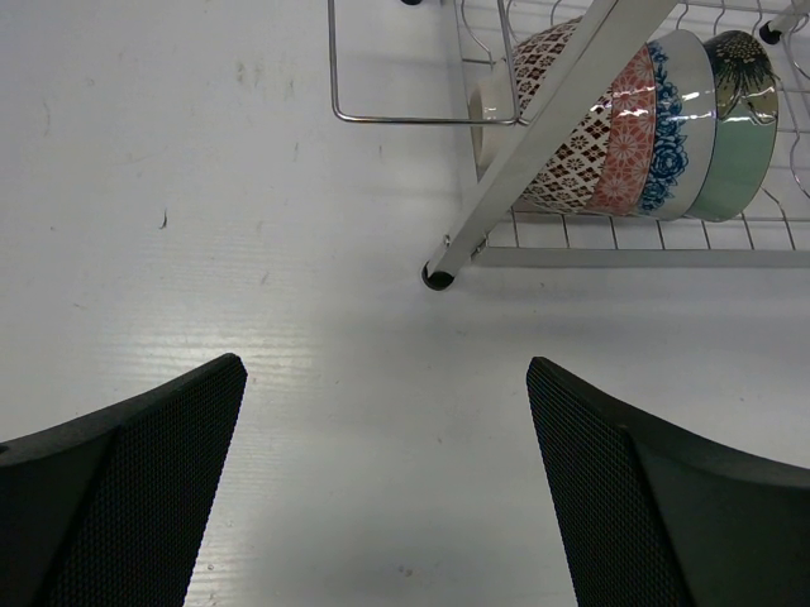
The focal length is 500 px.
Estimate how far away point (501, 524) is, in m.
0.33
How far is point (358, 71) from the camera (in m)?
0.40
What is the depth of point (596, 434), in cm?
9.6
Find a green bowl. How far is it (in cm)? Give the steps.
Location: (738, 57)
Opposite edges: (727, 219), (745, 33)
Span in pixels = sqrt((745 - 727)^2 + (219 - 33)^2) = 187 px
Actual span ≈ 10.6 cm
Distance from the camera = focal length * actual span / span in pixels = 500 * 10.6 / 187 = 28.3 cm
